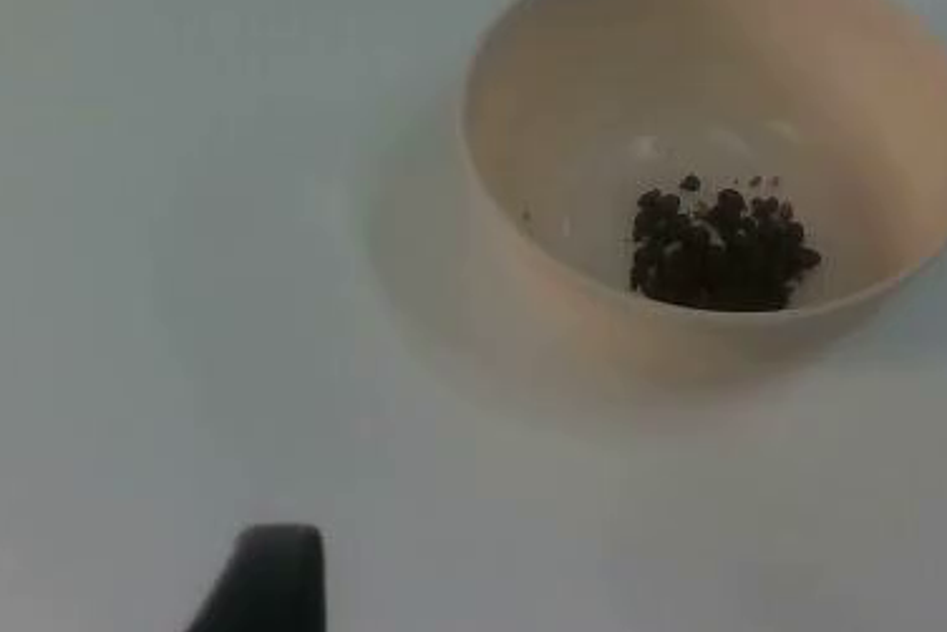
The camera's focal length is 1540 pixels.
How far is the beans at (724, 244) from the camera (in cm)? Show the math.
Actual span ≈ 5.6 cm
Opposite edges: (632, 239), (815, 249)
Apparent span = √((815 − 632)² + (249 − 239)²) = 183 px
Depth = focal length × actual span ÷ apparent span = 1540 × 5.6 ÷ 183 = 47.1 cm
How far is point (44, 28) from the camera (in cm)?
56.9
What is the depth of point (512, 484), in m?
0.440
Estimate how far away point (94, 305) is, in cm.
48.5
